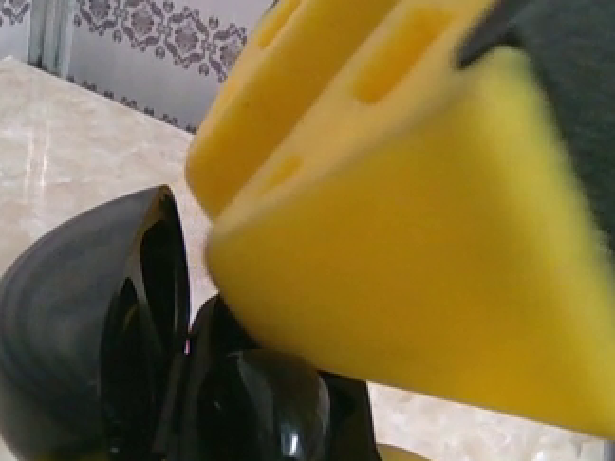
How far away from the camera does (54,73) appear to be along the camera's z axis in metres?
0.913

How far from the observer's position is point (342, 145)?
60 mm

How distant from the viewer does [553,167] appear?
50mm

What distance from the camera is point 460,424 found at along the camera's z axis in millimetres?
525

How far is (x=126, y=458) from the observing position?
64mm

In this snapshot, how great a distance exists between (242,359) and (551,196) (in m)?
0.032

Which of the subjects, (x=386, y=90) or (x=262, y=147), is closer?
(x=386, y=90)

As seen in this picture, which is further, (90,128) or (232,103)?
(90,128)

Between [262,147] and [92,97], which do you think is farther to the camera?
[92,97]

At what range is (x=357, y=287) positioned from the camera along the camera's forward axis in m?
0.064

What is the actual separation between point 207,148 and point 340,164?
0.050 meters

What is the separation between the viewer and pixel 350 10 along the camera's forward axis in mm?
102

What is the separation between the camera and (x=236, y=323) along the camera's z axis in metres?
0.083

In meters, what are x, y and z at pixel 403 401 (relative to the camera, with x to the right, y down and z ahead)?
(0.066, 0.119, 0.530)

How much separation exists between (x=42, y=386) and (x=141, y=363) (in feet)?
0.046

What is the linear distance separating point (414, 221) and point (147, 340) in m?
0.033

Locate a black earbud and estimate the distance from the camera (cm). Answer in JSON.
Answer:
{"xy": [289, 444], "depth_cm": 6.3}

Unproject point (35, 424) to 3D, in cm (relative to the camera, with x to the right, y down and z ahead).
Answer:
(-2.2, 1.6, 6.0)
